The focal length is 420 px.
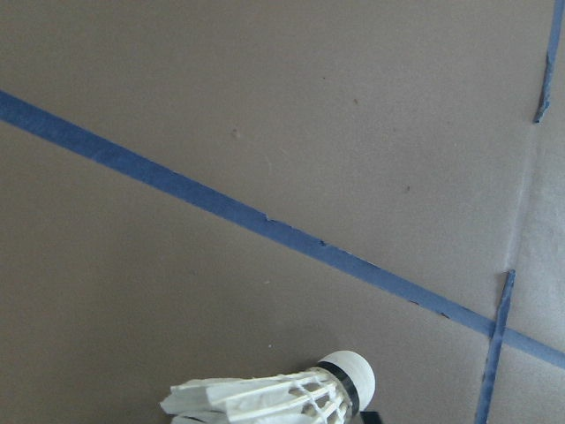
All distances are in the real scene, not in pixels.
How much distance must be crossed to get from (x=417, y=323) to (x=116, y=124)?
18.3cm

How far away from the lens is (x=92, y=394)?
0.520 feet

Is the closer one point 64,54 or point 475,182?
point 64,54

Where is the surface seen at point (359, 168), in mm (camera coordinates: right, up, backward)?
(41, 27, -220)

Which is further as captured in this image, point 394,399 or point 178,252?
point 394,399

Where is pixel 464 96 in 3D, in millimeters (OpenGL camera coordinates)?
(115, 77, -261)

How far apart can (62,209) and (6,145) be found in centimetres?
3.0

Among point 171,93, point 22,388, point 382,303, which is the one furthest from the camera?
point 382,303

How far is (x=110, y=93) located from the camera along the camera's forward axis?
171 mm

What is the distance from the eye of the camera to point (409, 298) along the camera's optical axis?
22.9 centimetres

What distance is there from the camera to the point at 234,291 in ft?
0.609

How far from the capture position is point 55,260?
0.516ft

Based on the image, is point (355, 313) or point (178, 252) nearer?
point (178, 252)

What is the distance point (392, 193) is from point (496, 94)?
11.6 cm

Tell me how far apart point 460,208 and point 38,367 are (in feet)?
0.752

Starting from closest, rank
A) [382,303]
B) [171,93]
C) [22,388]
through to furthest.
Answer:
1. [22,388]
2. [171,93]
3. [382,303]

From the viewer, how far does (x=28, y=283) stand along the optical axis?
15.3 centimetres

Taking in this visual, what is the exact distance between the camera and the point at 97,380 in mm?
160

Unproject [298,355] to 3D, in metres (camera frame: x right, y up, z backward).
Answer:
(0.008, -0.064, -0.197)

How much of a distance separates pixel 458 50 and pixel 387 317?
17.3 centimetres

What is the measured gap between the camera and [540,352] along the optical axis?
0.898 feet

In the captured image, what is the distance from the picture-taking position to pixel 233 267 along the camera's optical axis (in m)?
0.186

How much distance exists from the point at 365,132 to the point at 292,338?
11.5 centimetres
